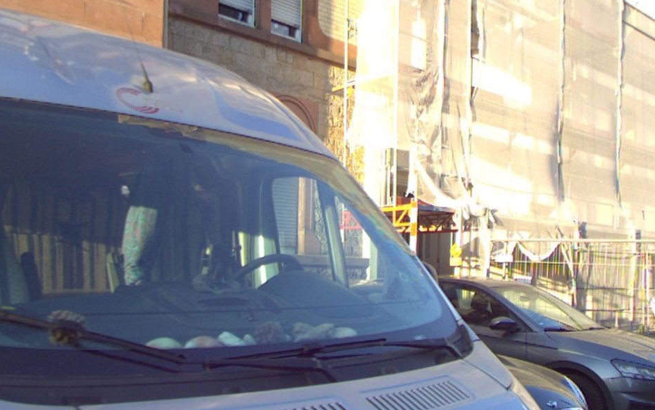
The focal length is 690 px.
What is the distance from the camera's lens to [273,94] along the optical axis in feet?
9.90

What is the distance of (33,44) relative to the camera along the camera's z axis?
222 centimetres

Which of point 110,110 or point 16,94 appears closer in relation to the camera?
point 16,94

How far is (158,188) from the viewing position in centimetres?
305

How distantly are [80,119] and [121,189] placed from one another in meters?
0.32

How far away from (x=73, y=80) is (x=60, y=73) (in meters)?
0.05

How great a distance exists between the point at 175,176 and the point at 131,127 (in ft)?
3.15

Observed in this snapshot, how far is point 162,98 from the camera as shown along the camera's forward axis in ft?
7.79

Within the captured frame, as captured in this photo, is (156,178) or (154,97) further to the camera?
(156,178)

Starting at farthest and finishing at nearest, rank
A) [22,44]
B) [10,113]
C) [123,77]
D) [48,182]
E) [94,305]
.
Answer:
1. [48,182]
2. [123,77]
3. [22,44]
4. [10,113]
5. [94,305]

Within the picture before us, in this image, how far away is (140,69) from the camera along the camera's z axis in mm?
2510

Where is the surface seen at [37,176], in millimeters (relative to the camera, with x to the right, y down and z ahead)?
(-1663, -158, 3897)

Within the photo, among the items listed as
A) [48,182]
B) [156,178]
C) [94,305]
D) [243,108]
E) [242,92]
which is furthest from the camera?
[48,182]

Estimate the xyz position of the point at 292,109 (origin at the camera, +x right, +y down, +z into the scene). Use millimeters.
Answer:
(-160, -391, 3034)

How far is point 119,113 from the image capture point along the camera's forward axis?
2.23 m

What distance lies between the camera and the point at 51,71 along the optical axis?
2.14 metres

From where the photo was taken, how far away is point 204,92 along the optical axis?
2643 mm

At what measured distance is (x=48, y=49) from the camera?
7.46 ft

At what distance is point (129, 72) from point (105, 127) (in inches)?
14.0

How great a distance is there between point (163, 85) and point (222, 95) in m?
0.25

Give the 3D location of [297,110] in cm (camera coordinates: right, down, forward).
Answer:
(-14, -39, 307)

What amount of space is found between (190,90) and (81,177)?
6.24 feet

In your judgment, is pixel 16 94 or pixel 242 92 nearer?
pixel 16 94
